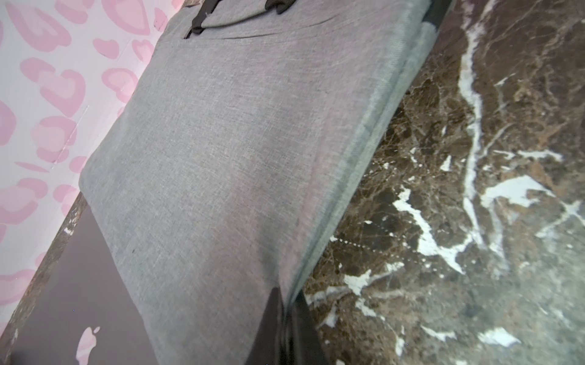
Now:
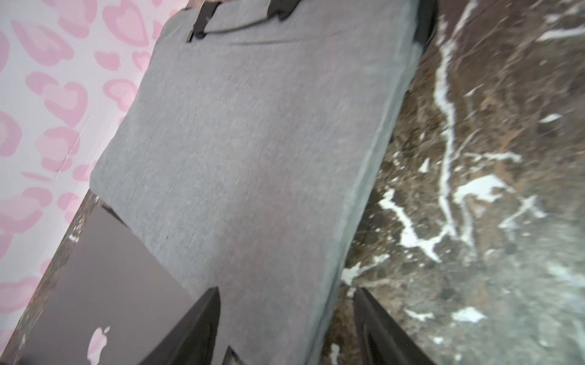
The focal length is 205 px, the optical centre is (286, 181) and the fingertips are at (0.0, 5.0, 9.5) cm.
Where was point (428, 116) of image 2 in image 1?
[451, 108]
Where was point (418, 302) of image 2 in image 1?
[438, 319]
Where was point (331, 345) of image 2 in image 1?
[336, 361]
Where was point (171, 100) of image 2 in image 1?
[160, 99]
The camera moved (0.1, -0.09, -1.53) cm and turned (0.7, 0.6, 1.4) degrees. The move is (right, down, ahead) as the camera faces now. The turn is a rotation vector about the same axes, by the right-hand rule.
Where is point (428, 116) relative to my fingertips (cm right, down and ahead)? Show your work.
Match in image 1: (451, 108)
Lens distortion: small
With the camera's turn undone = (451, 108) rotated by (-0.7, -0.6, -1.4) degrees = (445, 107)
Parallax in x = 445 - 428 = 17 px
Pixels from centre = 445 - 286 = 159 px
Depth = (focal length * move right - pixels from centre * move ahead) / parallax = (205 * 0.1 - 159 * (-1.53)) / 17 = (20.5 - (-243.27)) / 17 = 263.77 / 17 = 15.5 cm
Right of the camera ≈ 10.8 cm
Down from the camera ≈ -4.7 cm
Offset = (right, down, depth) - fingertips = (10.8, -4.7, 15.5) - (0.0, 5.0, 9.5) = (10.8, -9.7, 6.0) cm
Between the fingers? no
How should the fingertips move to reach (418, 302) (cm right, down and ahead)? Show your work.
Match in image 1: (438, 319)
Lens distortion: small
With the camera's turn undone = (438, 319) rotated by (-0.7, -0.6, -1.4) degrees = (439, 318)
Parallax in x = 439 - 418 = 21 px
Pixels from centre = 439 - 286 = 153 px
Depth = (focal length * move right - pixels from centre * move ahead) / parallax = (205 * 0.1 - 153 * (-1.53)) / 21 = (20.5 - (-234.09)) / 21 = 254.59 / 21 = 12.1 cm
Right of the camera ≈ 7.9 cm
Down from the camera ≈ 6.7 cm
Offset = (right, down, depth) - fingertips = (7.9, 6.7, 12.1) - (0.0, 5.0, 9.5) = (7.9, 1.7, 2.6) cm
Between the fingers? no
